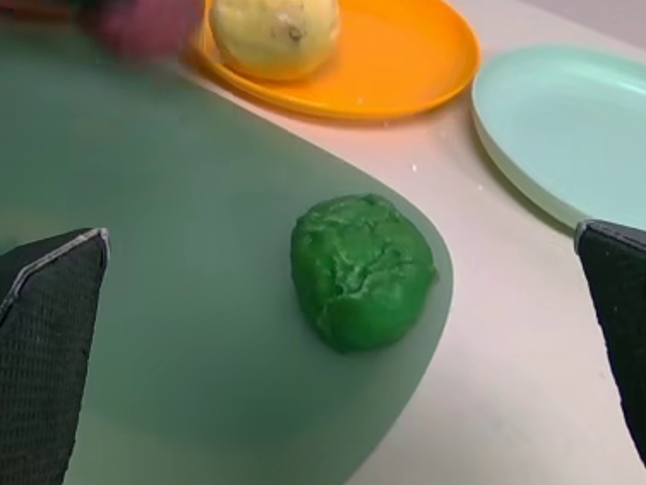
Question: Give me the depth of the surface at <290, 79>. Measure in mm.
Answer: Around 381 mm.

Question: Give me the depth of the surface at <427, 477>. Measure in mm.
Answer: Around 242 mm.

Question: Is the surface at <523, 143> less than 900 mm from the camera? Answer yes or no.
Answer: Yes.

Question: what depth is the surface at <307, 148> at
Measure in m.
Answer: Around 0.36 m.

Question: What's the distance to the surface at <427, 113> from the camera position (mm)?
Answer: Around 411 mm.

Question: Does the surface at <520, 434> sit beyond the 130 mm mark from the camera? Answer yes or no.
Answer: Yes.

